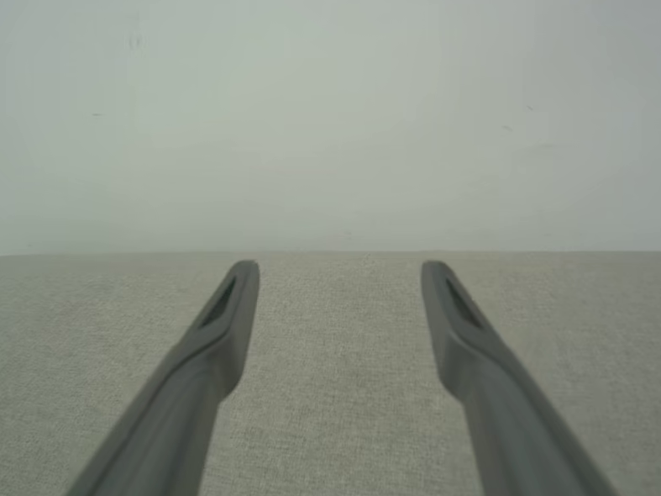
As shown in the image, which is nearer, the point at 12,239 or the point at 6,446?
the point at 6,446

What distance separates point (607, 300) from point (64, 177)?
31.57 inches

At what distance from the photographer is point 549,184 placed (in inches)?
21.22

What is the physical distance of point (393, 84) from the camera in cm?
52.4

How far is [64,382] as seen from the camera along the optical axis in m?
0.32

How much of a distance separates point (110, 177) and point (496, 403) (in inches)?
29.31

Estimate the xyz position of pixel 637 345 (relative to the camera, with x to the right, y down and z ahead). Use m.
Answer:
(0.220, 0.070, 0.286)

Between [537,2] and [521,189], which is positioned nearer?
[537,2]

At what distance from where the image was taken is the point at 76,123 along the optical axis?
65.1 cm

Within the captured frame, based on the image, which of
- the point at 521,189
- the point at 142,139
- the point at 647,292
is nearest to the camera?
the point at 647,292

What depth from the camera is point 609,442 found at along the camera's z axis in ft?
0.74

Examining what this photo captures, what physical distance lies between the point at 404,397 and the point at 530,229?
15.86 inches

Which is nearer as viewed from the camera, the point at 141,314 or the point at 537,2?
the point at 141,314

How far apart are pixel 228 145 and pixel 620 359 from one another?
21.16 inches

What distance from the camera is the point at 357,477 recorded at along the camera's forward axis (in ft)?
0.73

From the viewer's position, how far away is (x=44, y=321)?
1.315 feet

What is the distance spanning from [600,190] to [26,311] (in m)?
0.69

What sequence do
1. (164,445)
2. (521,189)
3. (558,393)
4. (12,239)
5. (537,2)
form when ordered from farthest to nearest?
(12,239), (521,189), (537,2), (558,393), (164,445)

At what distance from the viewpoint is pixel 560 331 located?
0.31 metres

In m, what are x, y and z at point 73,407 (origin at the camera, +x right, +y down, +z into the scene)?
(-0.185, 0.115, 0.293)

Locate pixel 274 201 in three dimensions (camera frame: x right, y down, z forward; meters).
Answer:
(-0.087, -0.073, 0.638)

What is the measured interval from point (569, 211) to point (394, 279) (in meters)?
0.31

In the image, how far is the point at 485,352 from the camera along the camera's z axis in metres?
0.08
